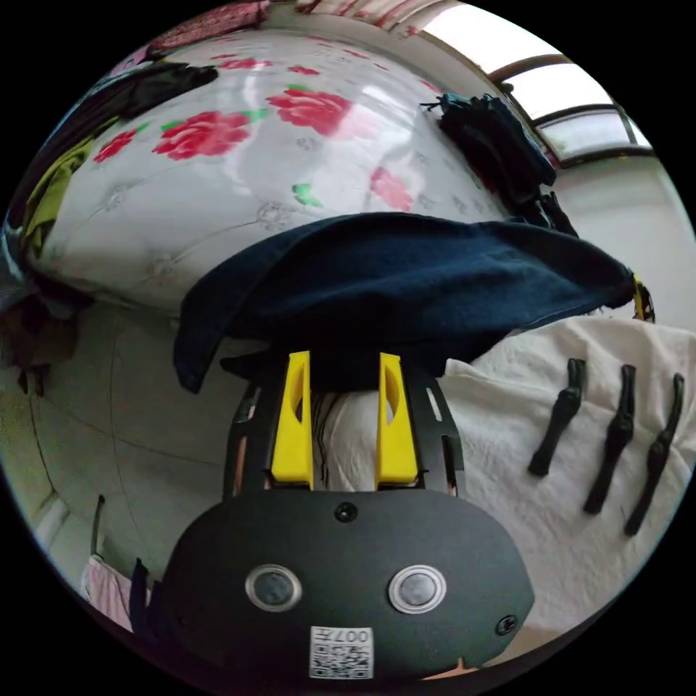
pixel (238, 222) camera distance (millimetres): 153
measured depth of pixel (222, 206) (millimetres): 145
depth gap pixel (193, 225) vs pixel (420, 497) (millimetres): 89
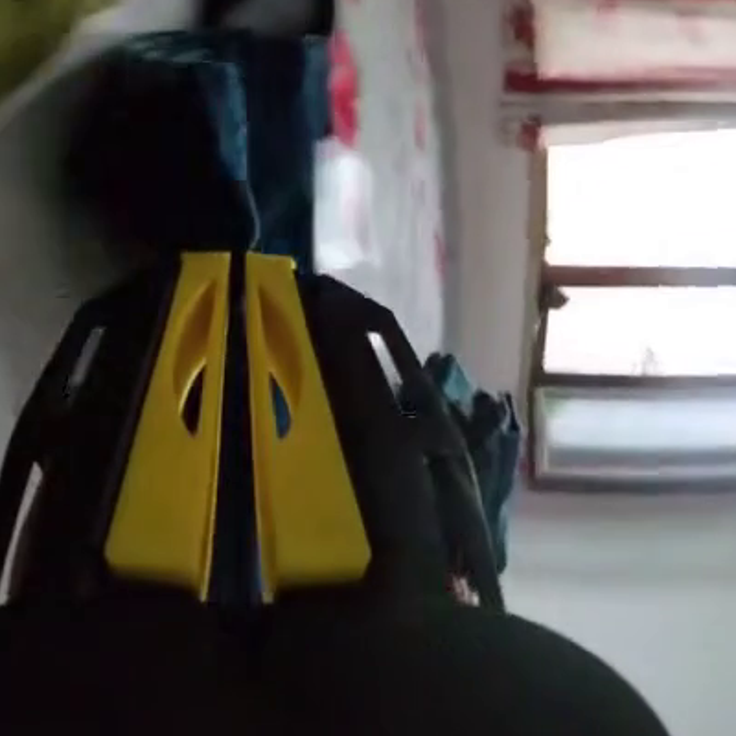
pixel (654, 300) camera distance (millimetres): 2170
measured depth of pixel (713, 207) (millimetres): 1922
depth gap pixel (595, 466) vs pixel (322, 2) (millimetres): 1900
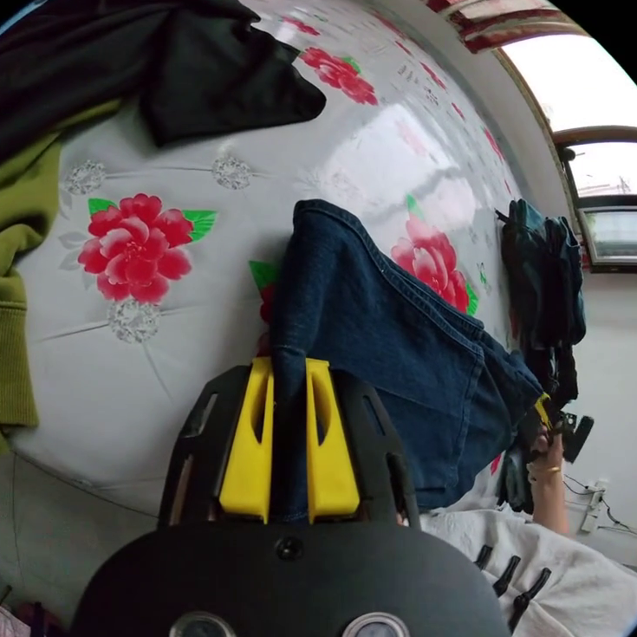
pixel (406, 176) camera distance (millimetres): 299
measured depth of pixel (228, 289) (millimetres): 158
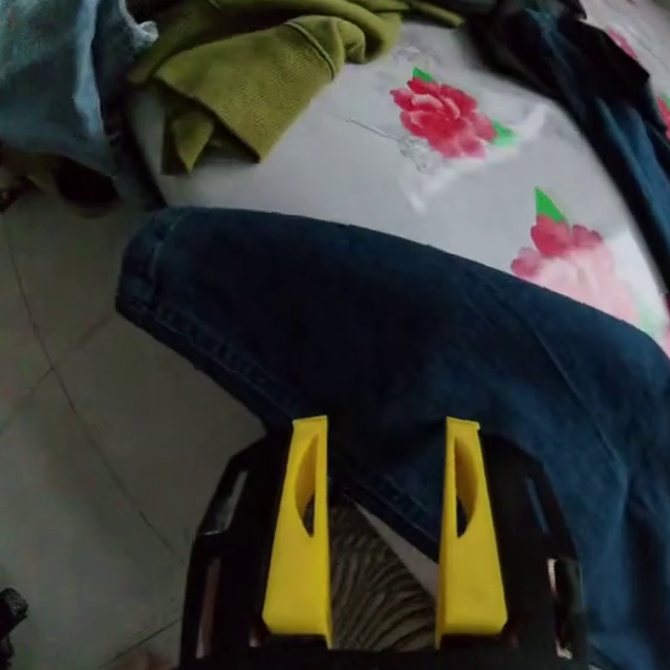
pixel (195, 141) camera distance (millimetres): 167
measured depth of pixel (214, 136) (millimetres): 171
